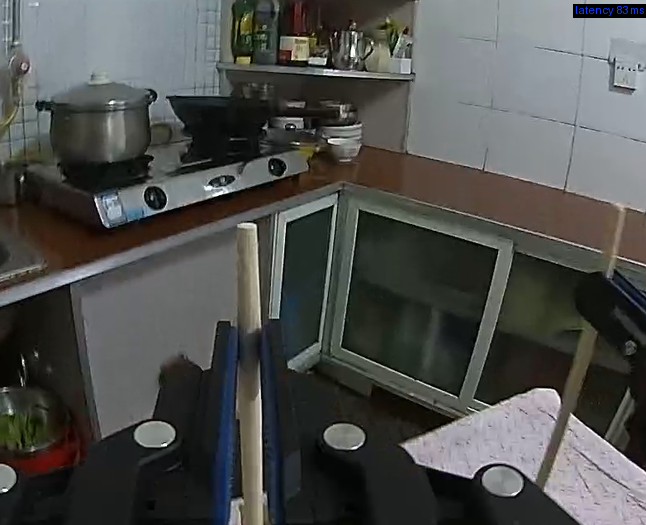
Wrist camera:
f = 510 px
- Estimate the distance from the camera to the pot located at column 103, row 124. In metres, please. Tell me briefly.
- Roughly 1.01 m from the viewpoint.
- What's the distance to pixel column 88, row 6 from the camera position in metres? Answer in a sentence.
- It's roughly 1.24 m from the lens.
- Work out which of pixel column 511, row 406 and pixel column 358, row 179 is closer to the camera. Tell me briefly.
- Looks like pixel column 511, row 406.
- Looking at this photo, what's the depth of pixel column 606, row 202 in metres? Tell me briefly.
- Close to 1.62 m.
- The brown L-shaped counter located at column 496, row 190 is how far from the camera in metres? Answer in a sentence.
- Its depth is about 1.60 m.
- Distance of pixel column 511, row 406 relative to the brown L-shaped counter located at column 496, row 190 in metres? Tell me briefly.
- Roughly 1.11 m.
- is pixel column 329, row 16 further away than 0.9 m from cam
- Yes
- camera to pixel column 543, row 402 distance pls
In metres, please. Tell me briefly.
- 0.63 m or so.
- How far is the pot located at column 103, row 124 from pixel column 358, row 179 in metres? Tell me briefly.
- Looks like 0.83 m.
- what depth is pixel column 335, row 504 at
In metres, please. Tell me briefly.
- Roughly 0.07 m.
